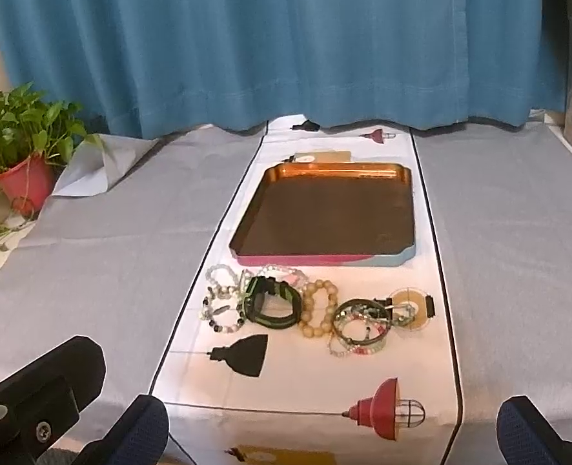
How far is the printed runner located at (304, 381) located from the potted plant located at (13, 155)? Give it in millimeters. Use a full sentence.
The estimated distance from the potted plant located at (13, 155) to the printed runner located at (304, 381) is 804 millimeters.

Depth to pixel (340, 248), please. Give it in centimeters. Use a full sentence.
In this image, the depth of pixel (340, 248) is roughly 53.6 centimeters.

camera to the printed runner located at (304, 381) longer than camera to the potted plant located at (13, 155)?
No.

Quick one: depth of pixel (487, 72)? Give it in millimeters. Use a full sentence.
From where the picture was taken, pixel (487, 72) is about 697 millimeters away.

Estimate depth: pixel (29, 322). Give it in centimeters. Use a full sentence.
Pixel (29, 322) appears at a camera distance of 52.9 centimeters.

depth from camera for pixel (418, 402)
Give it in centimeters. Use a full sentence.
In camera coordinates, pixel (418, 402) has a depth of 33.4 centimeters.

